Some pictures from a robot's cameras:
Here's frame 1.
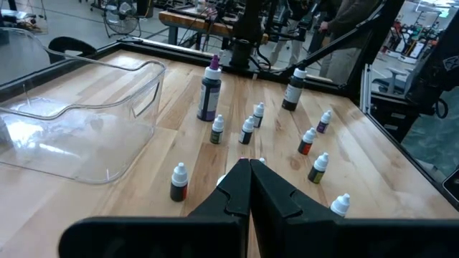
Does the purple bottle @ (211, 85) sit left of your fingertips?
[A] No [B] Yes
[B] Yes
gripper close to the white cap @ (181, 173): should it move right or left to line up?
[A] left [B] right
[A] left
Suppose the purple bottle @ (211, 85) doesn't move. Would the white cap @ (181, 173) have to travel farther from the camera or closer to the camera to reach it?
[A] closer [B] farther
[B] farther
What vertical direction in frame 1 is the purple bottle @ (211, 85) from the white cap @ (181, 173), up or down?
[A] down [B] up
[B] up
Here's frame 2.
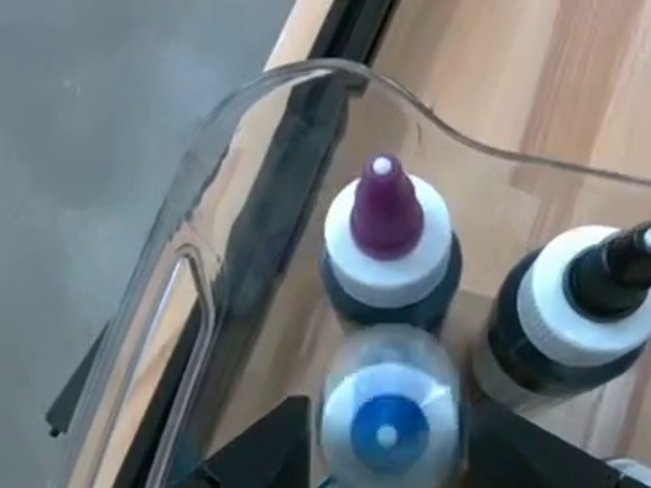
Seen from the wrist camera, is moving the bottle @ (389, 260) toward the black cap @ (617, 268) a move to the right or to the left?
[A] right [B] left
[A] right
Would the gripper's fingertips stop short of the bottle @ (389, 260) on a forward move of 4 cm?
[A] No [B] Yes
[A] No
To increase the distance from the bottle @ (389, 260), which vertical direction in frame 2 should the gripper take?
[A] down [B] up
[A] down
